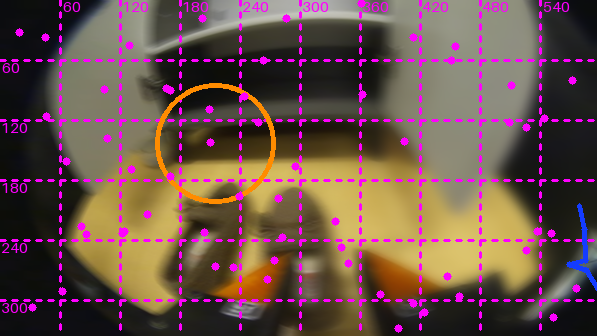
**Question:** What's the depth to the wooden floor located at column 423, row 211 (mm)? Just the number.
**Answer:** 300

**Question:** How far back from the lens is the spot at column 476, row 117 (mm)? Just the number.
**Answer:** 112

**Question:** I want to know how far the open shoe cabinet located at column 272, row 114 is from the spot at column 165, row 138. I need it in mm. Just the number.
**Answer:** 303

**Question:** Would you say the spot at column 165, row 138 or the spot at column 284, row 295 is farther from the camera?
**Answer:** spot at column 165, row 138

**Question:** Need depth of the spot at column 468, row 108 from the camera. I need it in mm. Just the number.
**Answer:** 119

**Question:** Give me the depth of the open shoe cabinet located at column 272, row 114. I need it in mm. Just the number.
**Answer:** 354

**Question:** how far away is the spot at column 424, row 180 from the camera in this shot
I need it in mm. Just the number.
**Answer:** 354

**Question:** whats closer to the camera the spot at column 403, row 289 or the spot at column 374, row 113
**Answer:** spot at column 403, row 289

